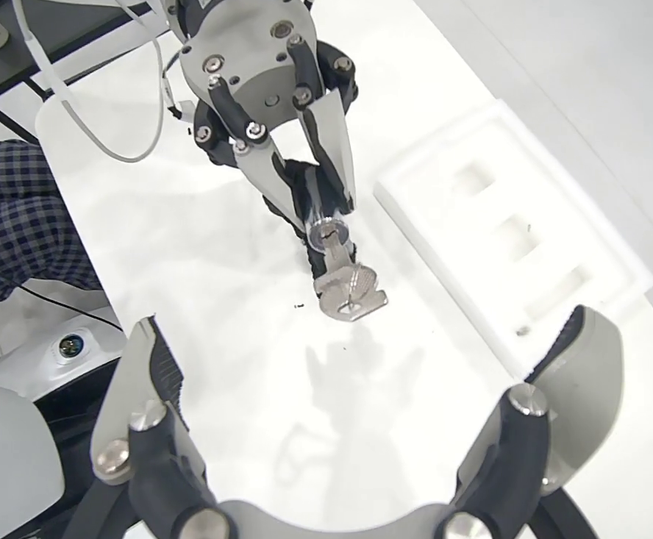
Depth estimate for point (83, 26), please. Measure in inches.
33.7 in

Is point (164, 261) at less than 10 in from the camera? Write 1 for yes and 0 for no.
0

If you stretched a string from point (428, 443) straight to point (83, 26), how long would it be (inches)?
44.8 in

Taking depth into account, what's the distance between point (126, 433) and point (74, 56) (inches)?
63.6 in

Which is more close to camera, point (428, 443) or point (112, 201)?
point (428, 443)

